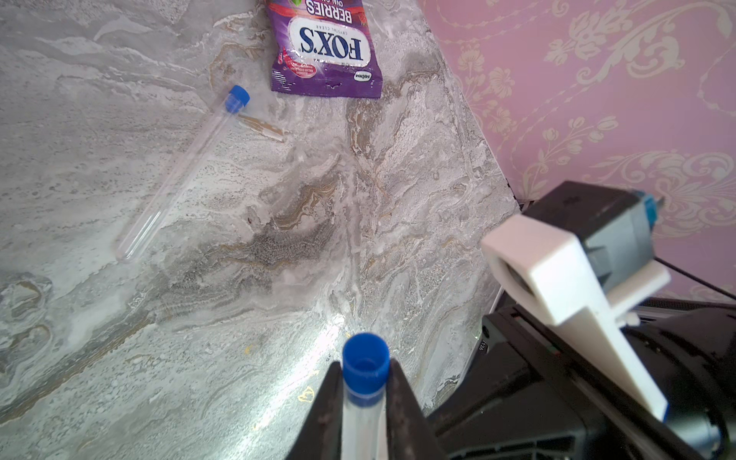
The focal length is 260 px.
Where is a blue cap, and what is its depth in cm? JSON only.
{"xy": [366, 349], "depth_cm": 8.6}
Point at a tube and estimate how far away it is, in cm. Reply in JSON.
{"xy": [147, 225], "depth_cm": 19.8}
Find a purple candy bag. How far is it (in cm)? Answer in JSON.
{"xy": [326, 64], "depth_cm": 26.7}
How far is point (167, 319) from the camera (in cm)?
20.0
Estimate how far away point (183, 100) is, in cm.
21.7
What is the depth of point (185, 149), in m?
0.215
